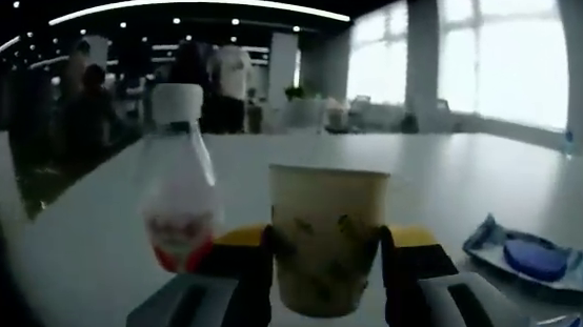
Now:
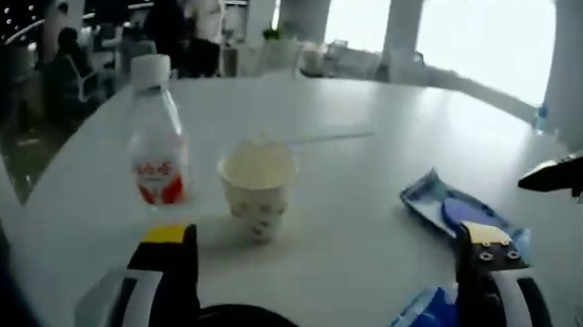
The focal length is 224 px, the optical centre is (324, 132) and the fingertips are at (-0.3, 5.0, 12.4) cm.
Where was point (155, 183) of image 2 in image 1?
[177, 246]
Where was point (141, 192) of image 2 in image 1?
[157, 256]
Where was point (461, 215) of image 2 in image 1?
[523, 254]
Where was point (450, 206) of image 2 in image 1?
[512, 248]
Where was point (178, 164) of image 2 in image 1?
[208, 225]
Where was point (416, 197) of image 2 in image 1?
[478, 245]
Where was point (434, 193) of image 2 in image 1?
[493, 239]
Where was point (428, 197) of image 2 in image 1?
[489, 243]
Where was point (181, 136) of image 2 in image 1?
[213, 188]
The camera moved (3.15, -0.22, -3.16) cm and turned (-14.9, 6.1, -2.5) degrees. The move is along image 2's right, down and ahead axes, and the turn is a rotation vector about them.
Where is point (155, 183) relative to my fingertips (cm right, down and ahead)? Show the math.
Same point in image 1: (177, 246)
Lens distortion: too large to triangulate
Estimated depth ≈ 13.0 cm
Right of the camera ≈ -12.8 cm
Down from the camera ≈ 3.8 cm
From the fingertips = (right, down, depth) − fingertips = (-12.8, 3.8, 13.0) − (-0.3, 5.0, 12.4) = (-12.5, -1.2, 0.6) cm
Would closing now pinch that exact spot? no
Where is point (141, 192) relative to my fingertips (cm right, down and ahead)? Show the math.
Same point in image 1: (157, 256)
Lens distortion: too large to triangulate
Estimated depth ≈ 13.2 cm
Right of the camera ≈ -15.0 cm
Down from the camera ≈ 4.9 cm
From the fingertips = (right, down, depth) − fingertips = (-15.0, 4.9, 13.2) − (-0.3, 5.0, 12.4) = (-14.7, -0.1, 0.8) cm
Would closing now pinch that exact spot? no
